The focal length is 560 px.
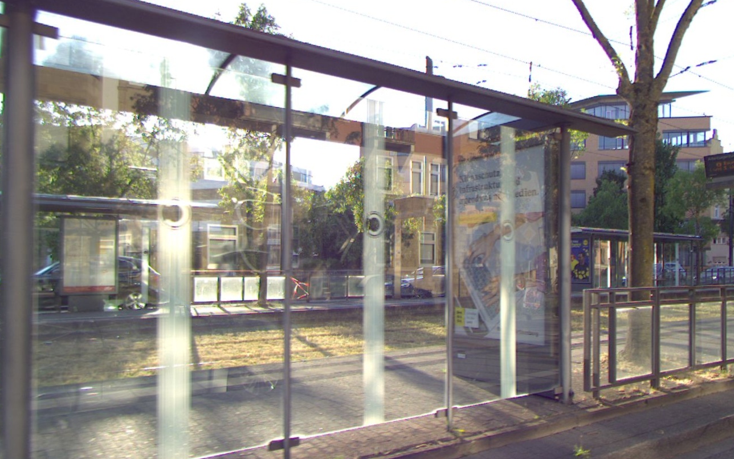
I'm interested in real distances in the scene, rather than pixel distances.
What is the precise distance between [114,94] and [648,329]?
513 centimetres

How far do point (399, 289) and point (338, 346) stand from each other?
505 inches

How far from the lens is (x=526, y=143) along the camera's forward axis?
513 centimetres

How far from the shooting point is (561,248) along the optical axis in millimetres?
4854

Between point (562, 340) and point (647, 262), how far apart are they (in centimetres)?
244

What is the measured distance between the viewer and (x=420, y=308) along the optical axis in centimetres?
1568

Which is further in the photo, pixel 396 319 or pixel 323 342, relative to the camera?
pixel 396 319

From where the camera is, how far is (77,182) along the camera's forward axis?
20.4 metres

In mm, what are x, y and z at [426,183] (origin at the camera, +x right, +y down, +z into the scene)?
(2107, -1551, 19915)

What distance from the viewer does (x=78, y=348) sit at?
346 inches

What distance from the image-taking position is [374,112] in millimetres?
3774

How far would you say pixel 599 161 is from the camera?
71.7 m

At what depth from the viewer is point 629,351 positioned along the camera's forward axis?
643cm

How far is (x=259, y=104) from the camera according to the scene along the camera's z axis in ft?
16.0

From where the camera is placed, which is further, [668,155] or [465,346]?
[668,155]

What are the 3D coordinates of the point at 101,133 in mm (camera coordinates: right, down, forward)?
(-9980, -3463, 21206)

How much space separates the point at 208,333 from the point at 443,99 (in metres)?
8.17

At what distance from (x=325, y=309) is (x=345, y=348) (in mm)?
4944

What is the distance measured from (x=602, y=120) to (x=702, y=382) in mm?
2895

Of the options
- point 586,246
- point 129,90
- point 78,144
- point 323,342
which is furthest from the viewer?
point 586,246

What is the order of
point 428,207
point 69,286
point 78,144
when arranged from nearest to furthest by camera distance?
point 69,286 → point 428,207 → point 78,144

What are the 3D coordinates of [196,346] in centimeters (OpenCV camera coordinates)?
(-289, 191, 940)

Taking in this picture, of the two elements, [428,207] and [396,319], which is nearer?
[396,319]
